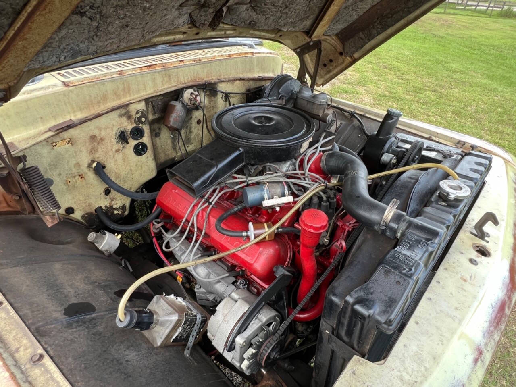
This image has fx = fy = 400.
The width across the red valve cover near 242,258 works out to 0.4 feet.
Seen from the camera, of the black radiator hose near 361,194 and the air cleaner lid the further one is the air cleaner lid.
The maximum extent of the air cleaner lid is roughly 1.1 feet.
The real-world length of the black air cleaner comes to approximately 1.5 feet.
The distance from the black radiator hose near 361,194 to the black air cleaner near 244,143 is 1.3 feet.
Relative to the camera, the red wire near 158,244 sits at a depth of 4.8 feet.
